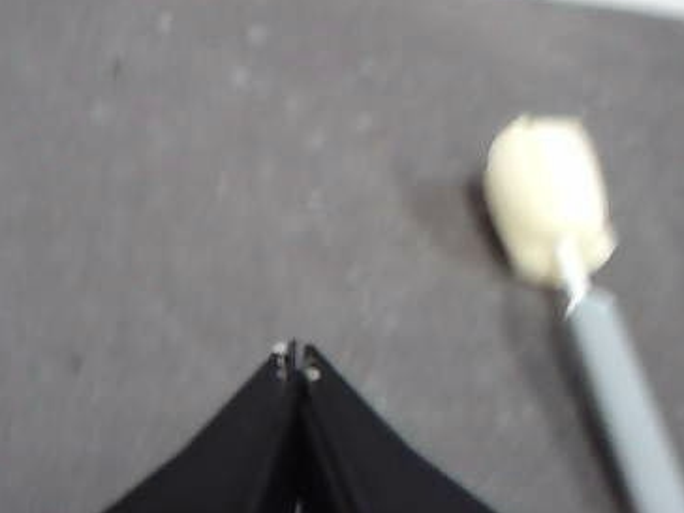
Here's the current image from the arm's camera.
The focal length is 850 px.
> how far left right up down to get on the grey handle seen at column 654, row 483
[centimeters]
Right by 12.6 centimetres / down by 13.0 centimetres
> Need to know: does aligning with the cup brush seen at column 542, row 181 require a leftward move of the jaws? Yes or no?
No
> Given the gripper's current pointing direction, how far ahead of the fingertips is the cup brush seen at column 542, row 181? [centimeters]
29.9 centimetres
